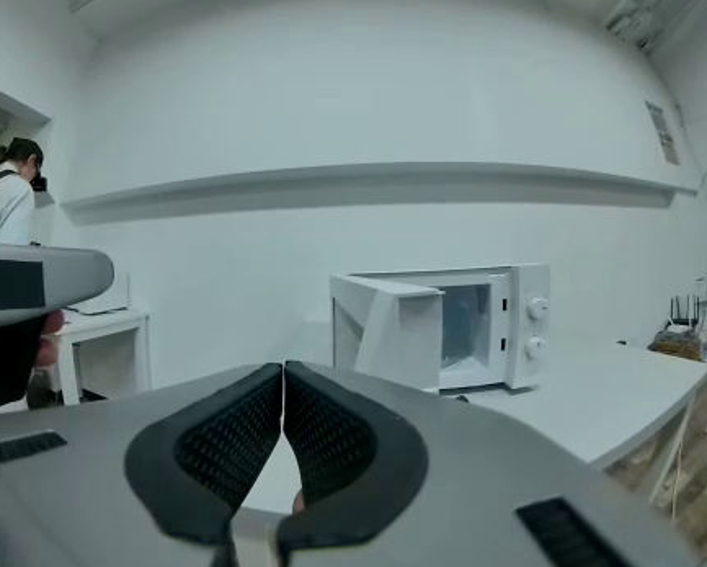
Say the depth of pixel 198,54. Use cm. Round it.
Approximately 90 centimeters.
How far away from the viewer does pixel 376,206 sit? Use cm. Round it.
Looks like 119 centimeters.
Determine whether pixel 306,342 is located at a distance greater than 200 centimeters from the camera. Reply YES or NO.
NO
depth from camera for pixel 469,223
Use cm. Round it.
122 centimeters or so.
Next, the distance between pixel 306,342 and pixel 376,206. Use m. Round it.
Somewhere around 0.75 meters.
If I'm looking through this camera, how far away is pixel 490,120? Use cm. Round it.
The camera is 106 centimeters from pixel 490,120.
